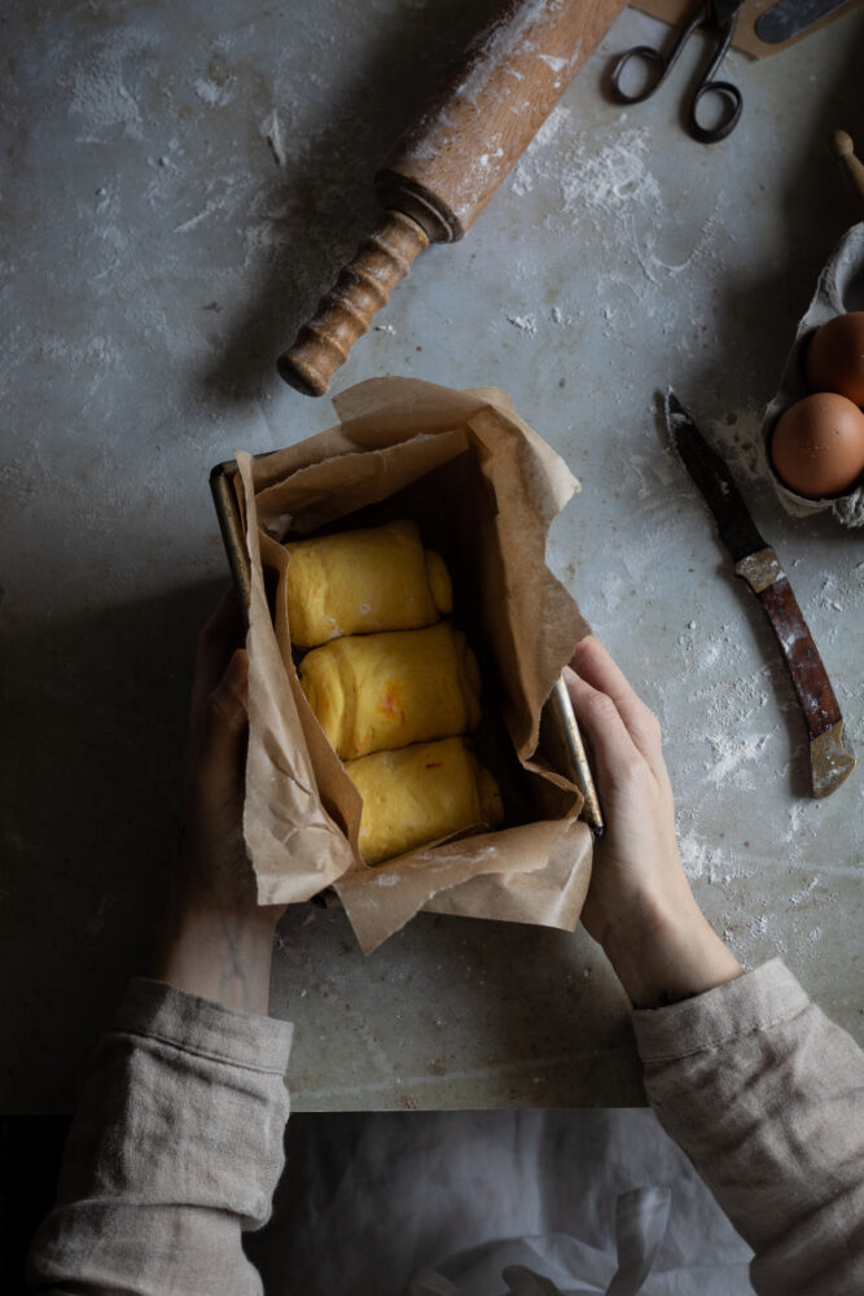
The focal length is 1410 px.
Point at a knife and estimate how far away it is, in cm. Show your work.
Pixel: (770, 598)
Edge pixels: (672, 392), (847, 776)
Size in the image = √((847 − 672)² + (776 − 392)²) = 422 px
Real size ≈ 24.0 cm
Depth = focal length × real size ÷ size in the image = 1410 × 24.0 ÷ 422 = 80.2 cm
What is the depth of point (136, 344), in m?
0.79
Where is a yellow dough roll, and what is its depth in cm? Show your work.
Pixel: (393, 688)
Edge pixels: (307, 697), (479, 679)
Size in the image = √((479 − 307)² + (697 − 679)²) = 173 px
Real size ≈ 8.2 cm
Depth = focal length × real size ÷ size in the image = 1410 × 8.2 ÷ 173 = 66.8 cm
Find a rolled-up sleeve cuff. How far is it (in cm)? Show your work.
Pixel: (204, 1027)
Edge pixels: (122, 1002), (289, 1053)
Size in the image = √((289 − 122)² + (1053 − 1002)²) = 175 px
Real size ≈ 8.4 cm
Depth = focal length × real size ÷ size in the image = 1410 × 8.4 ÷ 175 = 67.7 cm
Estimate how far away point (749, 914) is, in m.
0.79
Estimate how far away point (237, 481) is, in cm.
62.7
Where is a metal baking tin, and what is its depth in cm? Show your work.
Pixel: (552, 712)
Edge pixels: (210, 486), (602, 821)
Size in the image = √((602 − 210)² + (821 − 486)²) = 516 px
Real size ≈ 23.4 cm
Depth = focal length × real size ÷ size in the image = 1410 × 23.4 ÷ 516 = 63.9 cm
